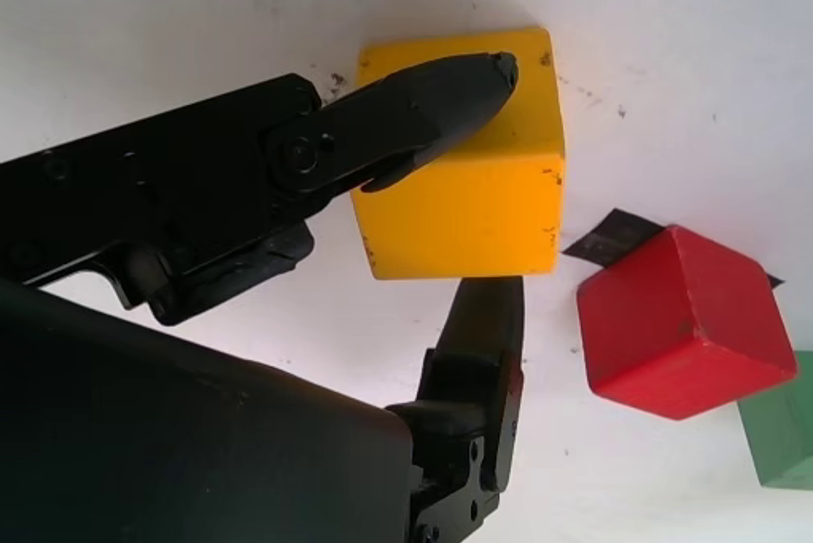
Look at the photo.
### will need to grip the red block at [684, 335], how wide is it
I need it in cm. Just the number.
6.7

